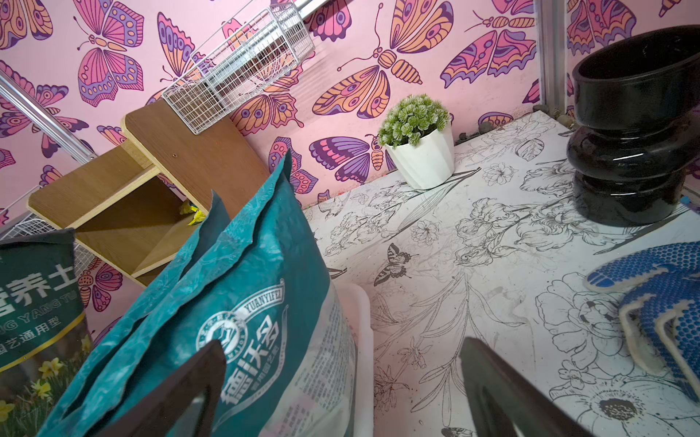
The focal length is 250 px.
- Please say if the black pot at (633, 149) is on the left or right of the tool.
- Right!
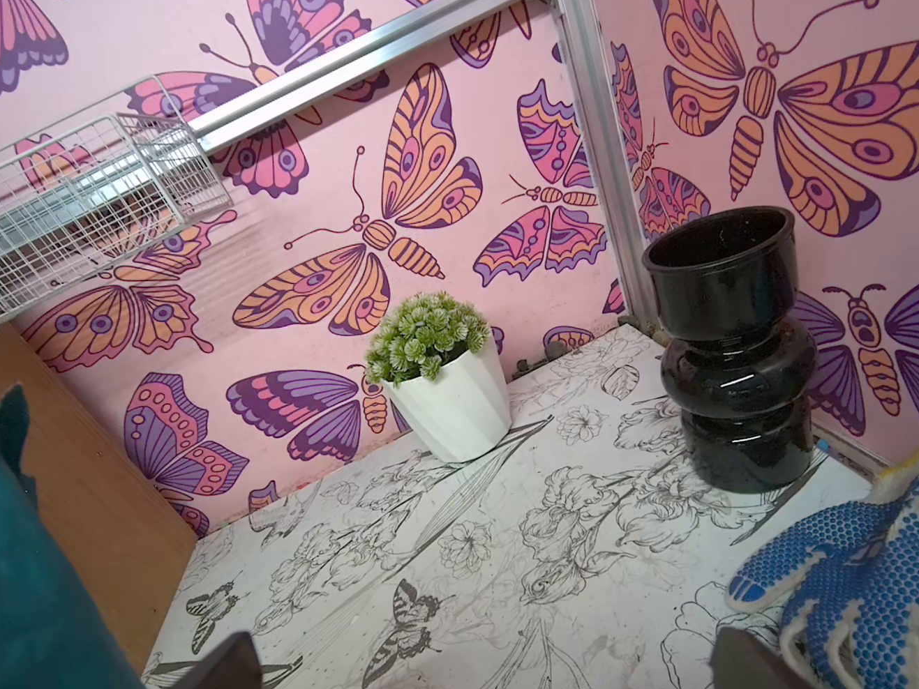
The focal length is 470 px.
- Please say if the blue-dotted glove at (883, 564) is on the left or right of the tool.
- Right!
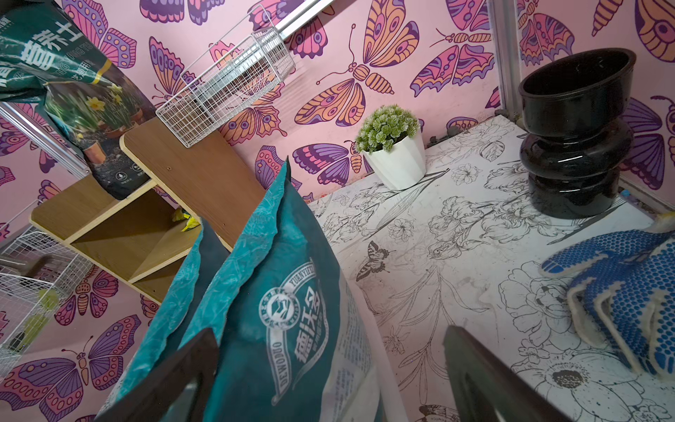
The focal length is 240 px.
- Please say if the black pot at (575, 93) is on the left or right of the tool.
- Right!
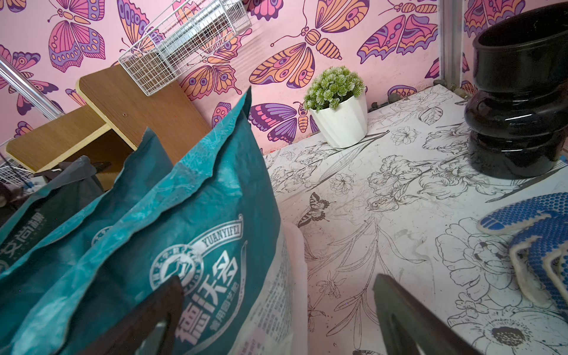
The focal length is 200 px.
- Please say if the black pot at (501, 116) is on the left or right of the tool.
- Right!
